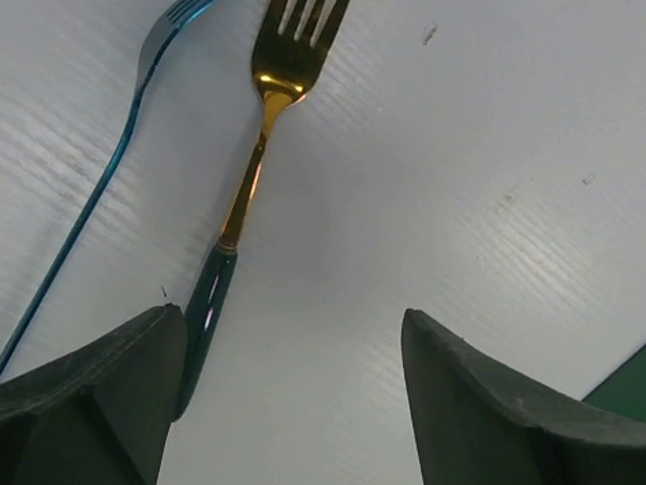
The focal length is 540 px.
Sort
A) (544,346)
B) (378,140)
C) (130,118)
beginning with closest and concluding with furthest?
(130,118)
(378,140)
(544,346)

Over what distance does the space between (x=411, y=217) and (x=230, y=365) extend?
9.7 centimetres

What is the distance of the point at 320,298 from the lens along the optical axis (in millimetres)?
218

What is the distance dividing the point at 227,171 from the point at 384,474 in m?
0.173

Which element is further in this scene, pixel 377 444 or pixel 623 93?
pixel 377 444

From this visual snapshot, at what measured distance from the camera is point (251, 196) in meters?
0.193

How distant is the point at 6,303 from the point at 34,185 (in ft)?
0.160

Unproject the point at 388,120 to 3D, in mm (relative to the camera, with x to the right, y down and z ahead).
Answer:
(23, -43, 194)

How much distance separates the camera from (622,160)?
21.8 centimetres

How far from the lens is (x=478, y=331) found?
9.40 inches

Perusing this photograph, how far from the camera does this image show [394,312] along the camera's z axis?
22.7cm

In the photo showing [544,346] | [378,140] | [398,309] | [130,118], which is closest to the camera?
[130,118]

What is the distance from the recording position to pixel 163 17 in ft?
0.541

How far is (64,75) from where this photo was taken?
16.8 centimetres

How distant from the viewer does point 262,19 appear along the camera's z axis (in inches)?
6.77

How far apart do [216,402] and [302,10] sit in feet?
0.523

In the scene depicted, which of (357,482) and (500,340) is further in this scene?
(357,482)

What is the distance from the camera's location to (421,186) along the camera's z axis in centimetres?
20.6

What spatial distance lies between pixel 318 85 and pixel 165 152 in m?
0.057

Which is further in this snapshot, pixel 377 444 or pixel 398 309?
pixel 377 444

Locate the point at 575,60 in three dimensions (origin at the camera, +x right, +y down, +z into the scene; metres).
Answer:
(0.092, -0.066, 0.198)

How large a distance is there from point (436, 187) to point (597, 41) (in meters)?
0.077

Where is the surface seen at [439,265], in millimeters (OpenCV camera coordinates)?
(48, 10, 222)
